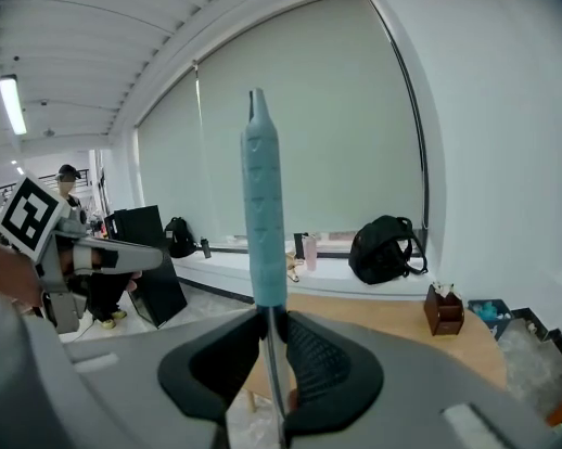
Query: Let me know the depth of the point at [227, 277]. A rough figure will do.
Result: 1.43 m or so.
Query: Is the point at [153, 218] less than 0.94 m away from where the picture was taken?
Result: nope
